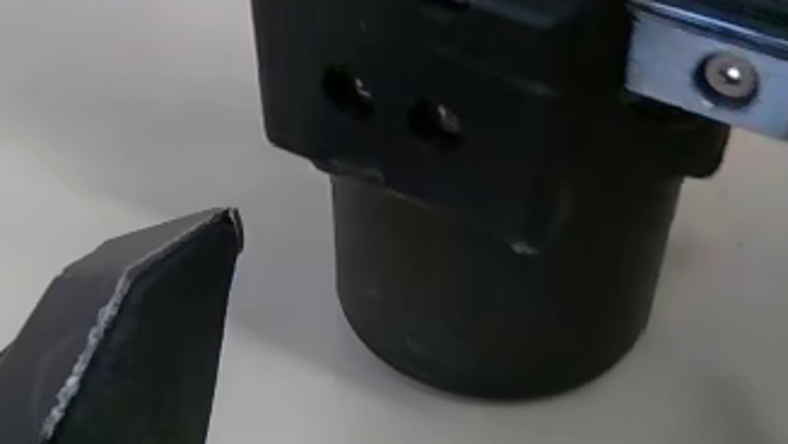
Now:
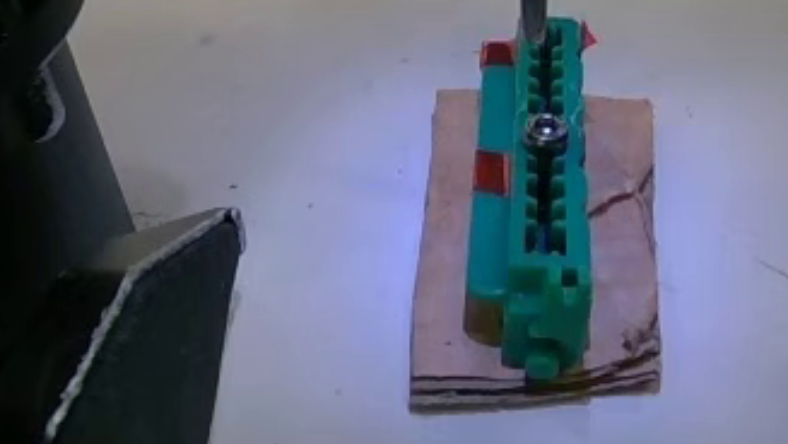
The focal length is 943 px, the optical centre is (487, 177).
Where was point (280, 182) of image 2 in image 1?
[770, 240]
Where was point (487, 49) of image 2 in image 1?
out of view
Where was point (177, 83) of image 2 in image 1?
hidden
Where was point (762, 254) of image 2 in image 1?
out of view
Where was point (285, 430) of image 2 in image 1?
out of view
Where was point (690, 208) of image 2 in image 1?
out of view
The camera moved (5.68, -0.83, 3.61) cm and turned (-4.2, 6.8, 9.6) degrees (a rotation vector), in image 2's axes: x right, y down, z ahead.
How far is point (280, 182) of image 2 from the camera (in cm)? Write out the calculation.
Same point in image 1: (770, 240)
Lens distortion: small
Without the rotation = (770, 240) rotated by (4.2, -6.8, -9.6) degrees = (653, 133)
Disparity in x = 653 - 280 = 373 px
Pixels from centre = 653 - 487 = 166 px
Depth = (focal length · move right - pixels from centre · move ahead) / disparity = (943 · 5.68 - 166 · 3.61) / 373 = (5356.24 - 599.26) / 373 = 4756.98 / 373 = 12.8 cm
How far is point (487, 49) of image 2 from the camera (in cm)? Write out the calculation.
Same point in image 1: out of view, so can't triangulate
Estimated depth ≈ 12.5 cm
